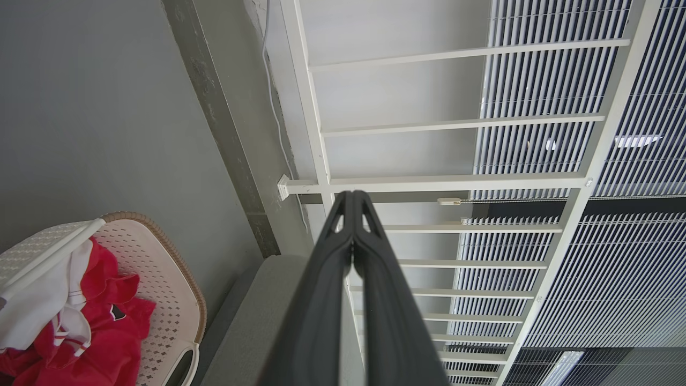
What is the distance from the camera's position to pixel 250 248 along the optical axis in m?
0.859

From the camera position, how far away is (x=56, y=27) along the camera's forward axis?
0.356 m

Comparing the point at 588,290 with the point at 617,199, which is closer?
the point at 617,199

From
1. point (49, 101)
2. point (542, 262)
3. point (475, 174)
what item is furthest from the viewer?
point (542, 262)

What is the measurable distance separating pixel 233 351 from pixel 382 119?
2.791 ft

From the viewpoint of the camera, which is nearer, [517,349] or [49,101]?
[49,101]

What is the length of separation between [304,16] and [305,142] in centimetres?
44.3

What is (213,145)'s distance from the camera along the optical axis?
2.299 feet

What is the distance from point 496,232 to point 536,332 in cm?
77.0

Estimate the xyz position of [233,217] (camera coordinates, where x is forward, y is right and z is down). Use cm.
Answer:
(77.7, -31.8, 10.0)

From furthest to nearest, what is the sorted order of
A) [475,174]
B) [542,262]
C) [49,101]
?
[542,262] → [475,174] → [49,101]

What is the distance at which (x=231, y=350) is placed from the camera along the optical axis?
1.721ft

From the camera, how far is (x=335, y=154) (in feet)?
3.642

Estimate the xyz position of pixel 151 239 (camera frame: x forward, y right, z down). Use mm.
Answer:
(382, -281, 82)

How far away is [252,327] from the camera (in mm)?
563

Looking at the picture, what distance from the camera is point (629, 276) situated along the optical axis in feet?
3.384

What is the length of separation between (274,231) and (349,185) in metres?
0.296

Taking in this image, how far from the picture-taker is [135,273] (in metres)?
0.421

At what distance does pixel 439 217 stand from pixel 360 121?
0.552 metres

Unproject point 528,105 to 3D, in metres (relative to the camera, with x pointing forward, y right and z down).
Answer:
(0.726, 0.532, -0.224)

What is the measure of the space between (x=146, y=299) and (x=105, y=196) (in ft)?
0.631

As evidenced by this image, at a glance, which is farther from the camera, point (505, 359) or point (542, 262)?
point (505, 359)

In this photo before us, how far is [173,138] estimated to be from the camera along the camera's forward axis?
573mm
